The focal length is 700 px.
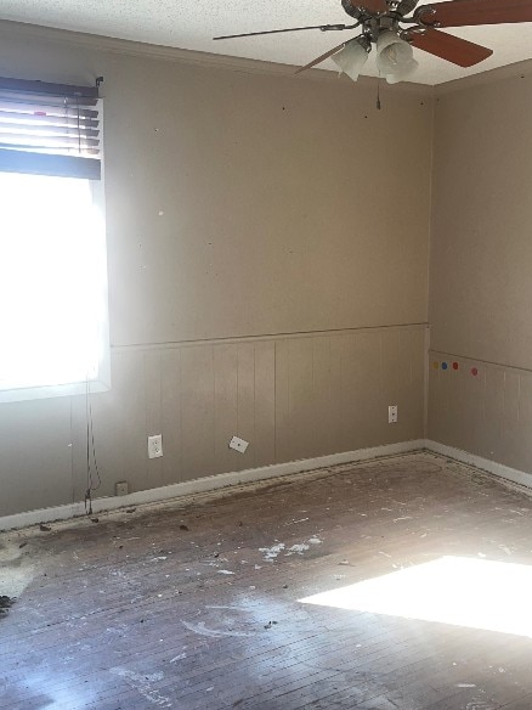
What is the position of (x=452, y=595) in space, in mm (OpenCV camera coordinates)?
(796, 1021, 3037)

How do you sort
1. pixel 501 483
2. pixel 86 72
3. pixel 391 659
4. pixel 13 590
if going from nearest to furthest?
pixel 391 659 → pixel 13 590 → pixel 86 72 → pixel 501 483

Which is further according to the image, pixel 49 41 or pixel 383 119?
pixel 383 119

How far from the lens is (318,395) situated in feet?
15.2

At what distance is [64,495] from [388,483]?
1932 millimetres

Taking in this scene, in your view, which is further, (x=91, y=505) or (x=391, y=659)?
(x=91, y=505)

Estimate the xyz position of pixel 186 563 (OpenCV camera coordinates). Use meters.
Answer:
(-0.37, 0.97, 3.33)

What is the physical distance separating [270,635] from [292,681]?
11.5 inches

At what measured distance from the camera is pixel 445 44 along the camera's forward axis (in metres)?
2.50

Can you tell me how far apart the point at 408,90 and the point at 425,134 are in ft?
1.05

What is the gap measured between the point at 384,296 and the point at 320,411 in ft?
3.02

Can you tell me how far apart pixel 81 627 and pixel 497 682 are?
155cm

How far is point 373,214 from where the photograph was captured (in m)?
4.69

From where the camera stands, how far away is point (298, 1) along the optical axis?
3099 mm

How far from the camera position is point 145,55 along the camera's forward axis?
3778 millimetres

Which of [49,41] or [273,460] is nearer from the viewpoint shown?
[49,41]

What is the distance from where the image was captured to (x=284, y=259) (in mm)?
4394

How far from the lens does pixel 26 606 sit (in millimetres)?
2951

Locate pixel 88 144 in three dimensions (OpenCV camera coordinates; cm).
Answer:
(-94, -111, 366)

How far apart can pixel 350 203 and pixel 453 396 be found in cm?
151

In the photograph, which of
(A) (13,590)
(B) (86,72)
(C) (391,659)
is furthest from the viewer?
(B) (86,72)

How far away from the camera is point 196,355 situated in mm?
4157

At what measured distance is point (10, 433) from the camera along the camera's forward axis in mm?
3650
